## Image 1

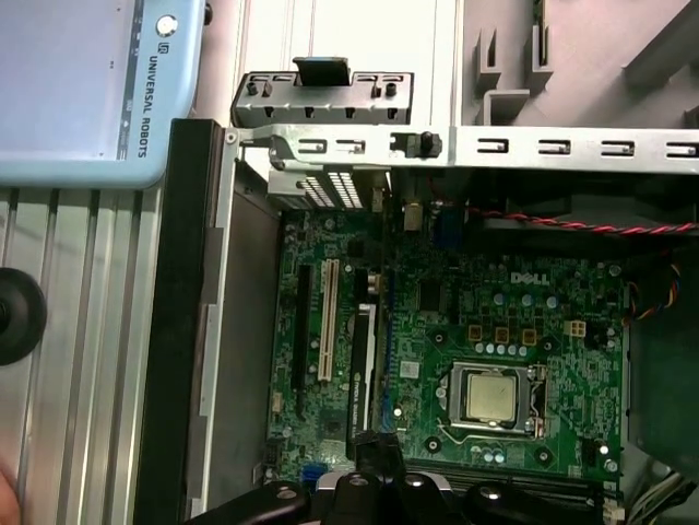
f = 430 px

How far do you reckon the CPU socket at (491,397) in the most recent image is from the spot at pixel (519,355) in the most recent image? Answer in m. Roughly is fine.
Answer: 0.04
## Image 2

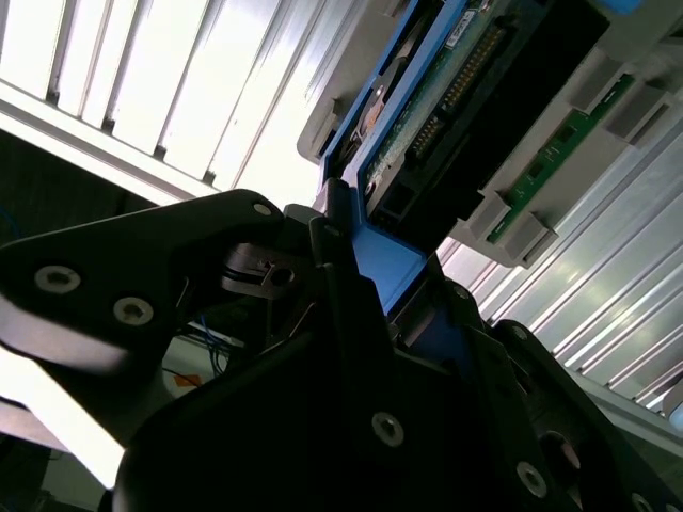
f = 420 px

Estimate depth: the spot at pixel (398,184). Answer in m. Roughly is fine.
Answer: 0.12
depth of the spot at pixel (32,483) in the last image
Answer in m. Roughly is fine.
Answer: 1.75
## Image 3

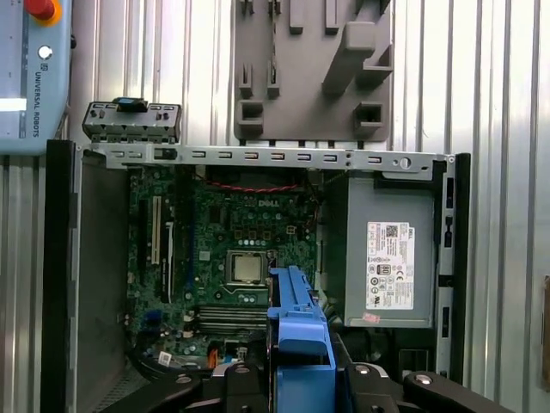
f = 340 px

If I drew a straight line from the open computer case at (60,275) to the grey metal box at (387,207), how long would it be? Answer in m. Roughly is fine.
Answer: 0.29
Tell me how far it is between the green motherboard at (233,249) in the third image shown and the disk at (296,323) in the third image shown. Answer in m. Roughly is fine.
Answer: 0.32
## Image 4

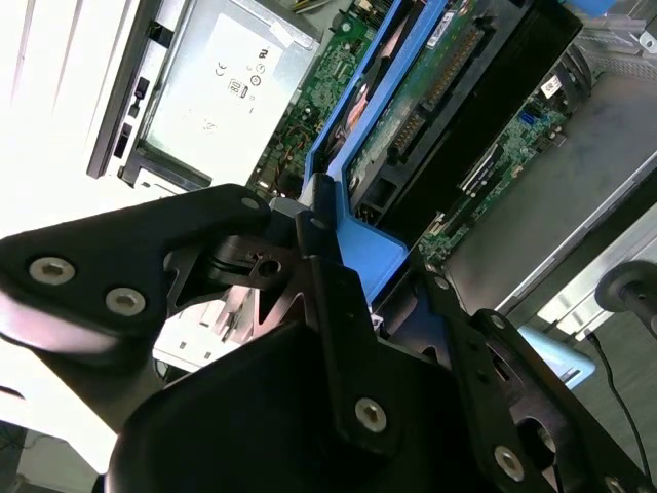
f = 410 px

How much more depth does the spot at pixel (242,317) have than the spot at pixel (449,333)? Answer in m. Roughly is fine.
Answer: 0.46
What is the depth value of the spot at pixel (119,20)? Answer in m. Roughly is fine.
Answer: 0.23
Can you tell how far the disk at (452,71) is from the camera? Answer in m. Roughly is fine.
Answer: 0.12
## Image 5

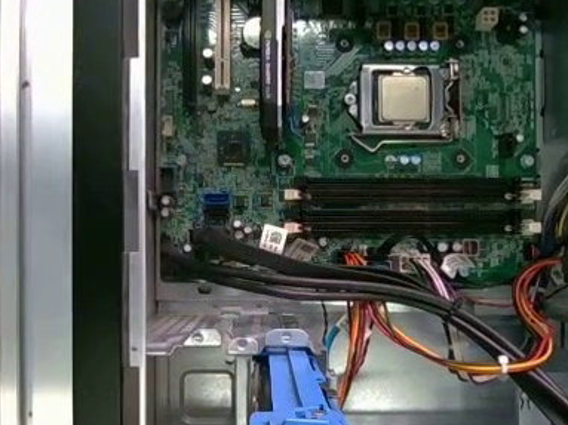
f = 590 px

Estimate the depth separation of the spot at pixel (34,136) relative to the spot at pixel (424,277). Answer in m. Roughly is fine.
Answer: 0.06
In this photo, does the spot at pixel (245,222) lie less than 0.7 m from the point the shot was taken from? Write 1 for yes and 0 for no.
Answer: 1
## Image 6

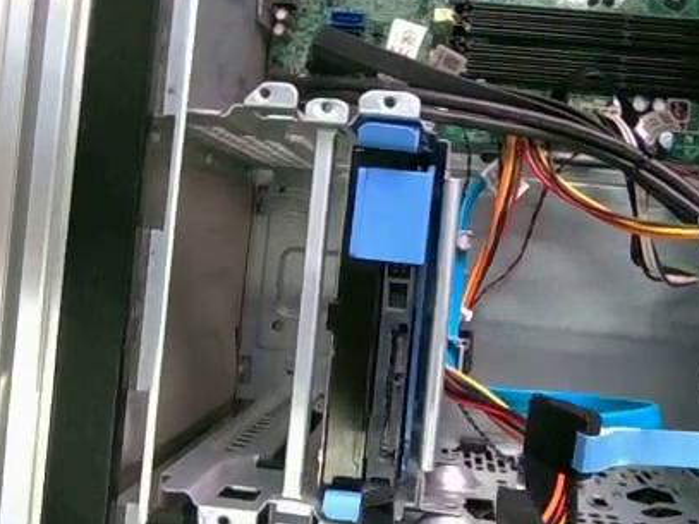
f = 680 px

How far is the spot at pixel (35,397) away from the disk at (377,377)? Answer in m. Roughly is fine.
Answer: 0.26
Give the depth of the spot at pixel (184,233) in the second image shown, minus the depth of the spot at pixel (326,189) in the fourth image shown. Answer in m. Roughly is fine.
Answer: -0.06
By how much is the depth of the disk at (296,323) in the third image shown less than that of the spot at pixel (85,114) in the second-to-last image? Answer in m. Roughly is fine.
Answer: 0.10
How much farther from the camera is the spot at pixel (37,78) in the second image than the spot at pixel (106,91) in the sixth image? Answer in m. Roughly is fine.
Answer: 0.10
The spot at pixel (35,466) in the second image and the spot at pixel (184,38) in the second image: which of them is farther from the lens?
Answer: spot at pixel (35,466) in the second image
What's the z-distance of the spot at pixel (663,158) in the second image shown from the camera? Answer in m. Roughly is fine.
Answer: 0.31
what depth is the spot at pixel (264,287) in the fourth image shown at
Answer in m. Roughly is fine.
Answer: 0.11
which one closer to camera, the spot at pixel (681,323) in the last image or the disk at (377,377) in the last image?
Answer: disk at (377,377) in the last image
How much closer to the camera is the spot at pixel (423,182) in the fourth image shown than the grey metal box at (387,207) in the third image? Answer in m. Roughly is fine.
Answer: 0.17
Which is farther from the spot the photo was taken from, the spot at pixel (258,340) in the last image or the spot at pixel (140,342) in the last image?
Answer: spot at pixel (258,340) in the last image
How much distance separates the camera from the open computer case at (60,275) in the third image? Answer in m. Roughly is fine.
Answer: 0.28
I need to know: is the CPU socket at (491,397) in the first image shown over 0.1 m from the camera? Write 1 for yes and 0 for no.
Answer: 1
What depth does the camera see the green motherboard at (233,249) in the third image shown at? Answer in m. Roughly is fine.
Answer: 0.44
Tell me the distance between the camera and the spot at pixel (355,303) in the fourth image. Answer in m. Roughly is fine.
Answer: 0.09
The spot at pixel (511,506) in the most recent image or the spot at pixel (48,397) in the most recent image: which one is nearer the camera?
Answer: spot at pixel (511,506) in the most recent image
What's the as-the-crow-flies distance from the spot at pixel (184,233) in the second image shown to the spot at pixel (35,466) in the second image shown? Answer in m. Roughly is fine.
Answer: 2.33
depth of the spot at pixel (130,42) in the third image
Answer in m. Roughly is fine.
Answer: 0.46
